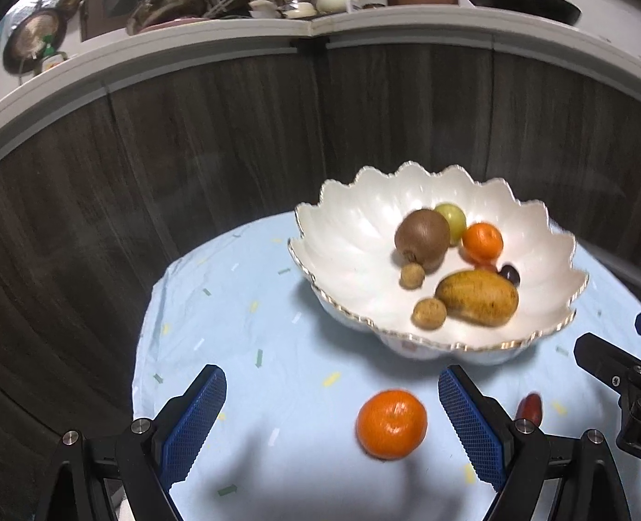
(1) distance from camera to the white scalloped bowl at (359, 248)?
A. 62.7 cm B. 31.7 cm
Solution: B
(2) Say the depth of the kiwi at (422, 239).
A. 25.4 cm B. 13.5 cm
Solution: A
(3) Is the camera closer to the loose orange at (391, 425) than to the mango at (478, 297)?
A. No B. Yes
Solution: B
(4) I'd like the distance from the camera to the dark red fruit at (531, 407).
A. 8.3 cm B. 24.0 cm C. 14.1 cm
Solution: C
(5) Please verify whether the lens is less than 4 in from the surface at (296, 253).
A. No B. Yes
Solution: A
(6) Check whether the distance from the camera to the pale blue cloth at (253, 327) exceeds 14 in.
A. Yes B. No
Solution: B
